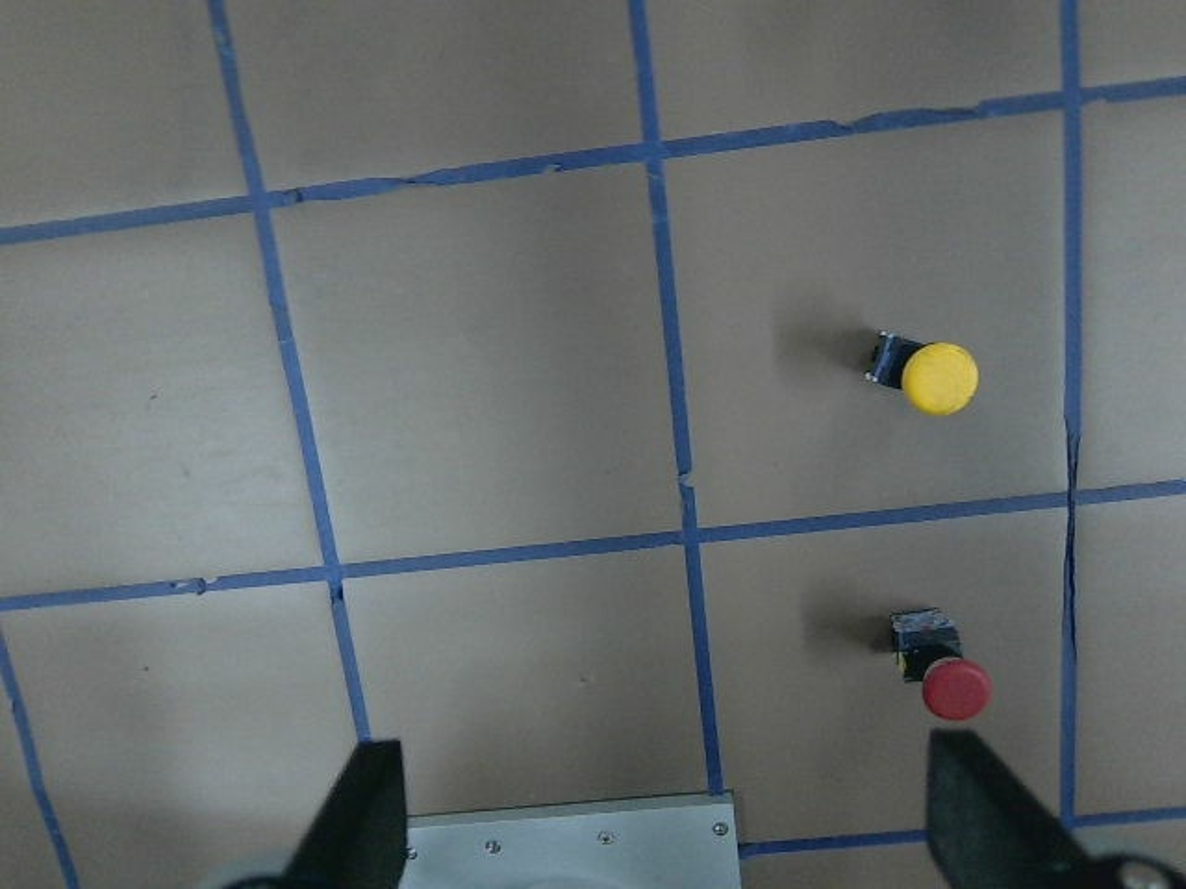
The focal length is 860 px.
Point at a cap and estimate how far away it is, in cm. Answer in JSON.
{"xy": [957, 686], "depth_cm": 49.5}
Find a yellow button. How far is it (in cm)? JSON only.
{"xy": [940, 378], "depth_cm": 45.1}
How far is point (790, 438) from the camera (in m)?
0.542
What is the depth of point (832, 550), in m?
0.559
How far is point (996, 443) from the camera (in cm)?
53.8
